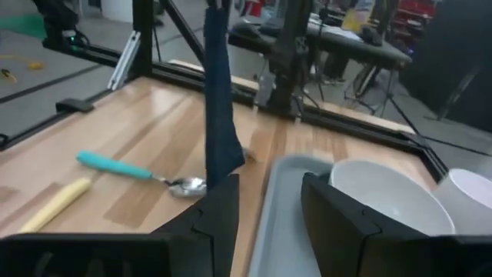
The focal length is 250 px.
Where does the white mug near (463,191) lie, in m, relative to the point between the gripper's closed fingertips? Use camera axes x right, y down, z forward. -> [0.288, 0.053, 0.231]
